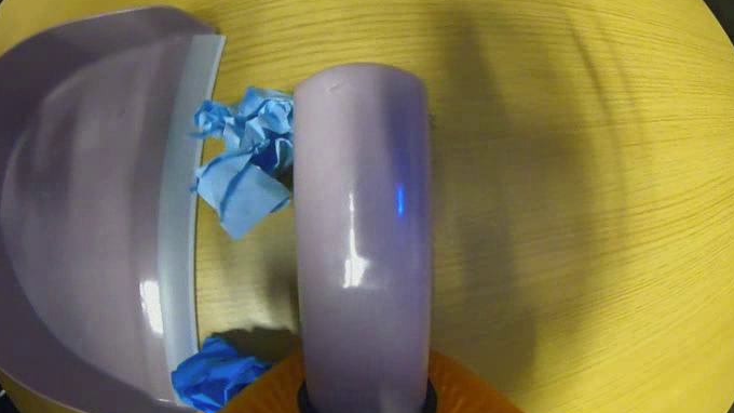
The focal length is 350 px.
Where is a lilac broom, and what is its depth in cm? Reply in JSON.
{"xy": [358, 241], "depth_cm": 8.8}
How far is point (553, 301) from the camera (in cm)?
15.7
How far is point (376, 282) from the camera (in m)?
0.088
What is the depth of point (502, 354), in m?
0.160
